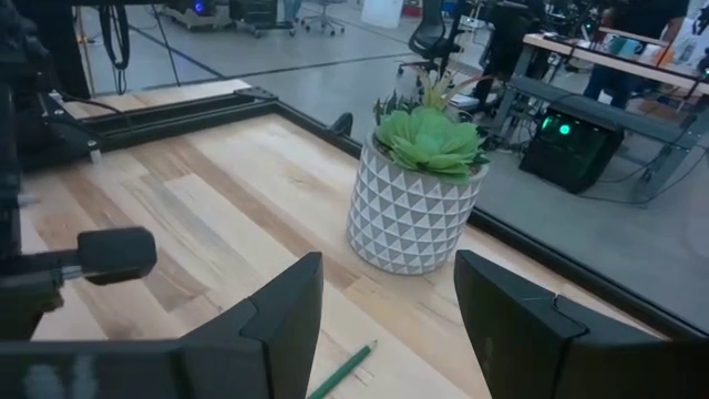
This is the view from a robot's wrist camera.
How big is the gap between the gripper tips and the plant pot seen at (412,211), in cm? Number only. -> 24
